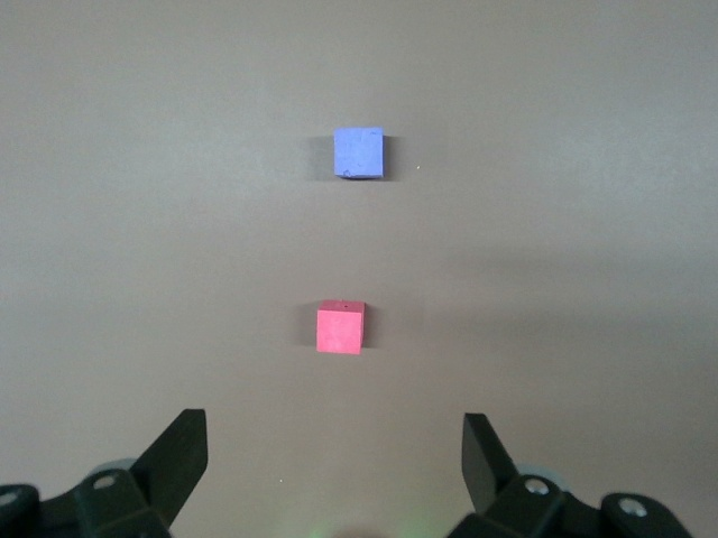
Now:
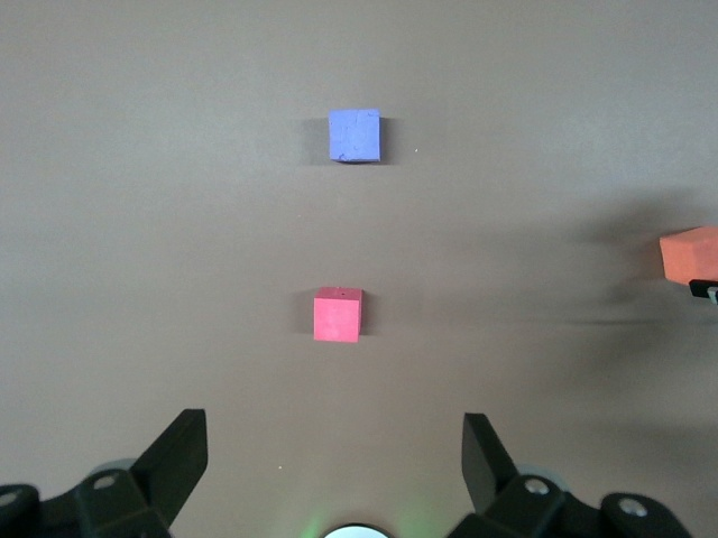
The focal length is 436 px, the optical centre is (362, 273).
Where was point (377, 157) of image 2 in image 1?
[380, 173]
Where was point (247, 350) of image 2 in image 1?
[250, 361]
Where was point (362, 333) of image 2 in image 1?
[365, 345]
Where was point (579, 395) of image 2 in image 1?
[579, 409]
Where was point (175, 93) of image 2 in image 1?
[186, 111]
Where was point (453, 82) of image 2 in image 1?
[454, 102]
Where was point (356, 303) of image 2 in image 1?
[358, 315]
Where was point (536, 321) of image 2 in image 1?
[536, 334]
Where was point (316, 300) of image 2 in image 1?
[320, 312]
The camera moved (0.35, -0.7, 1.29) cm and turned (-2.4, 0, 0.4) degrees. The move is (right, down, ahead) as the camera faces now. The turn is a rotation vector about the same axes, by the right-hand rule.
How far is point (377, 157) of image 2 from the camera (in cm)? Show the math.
Same point in image 1: (380, 173)
Lens distortion: small
Corrected for the turn = (380, 173) rotated by (2.4, 0, -0.4) degrees = (379, 153)
Disparity in y = 153 − 157 = -4 px, too small to triangulate
Estimated depth ≈ 53.1 cm
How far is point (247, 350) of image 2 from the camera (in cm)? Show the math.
Same point in image 1: (250, 361)
Lens distortion: small
Corrected for the turn = (250, 361) rotated by (2.4, 0, -0.4) degrees = (251, 343)
Disparity in y = 343 − 350 = -7 px, too small to triangulate
Estimated depth ≈ 65.6 cm
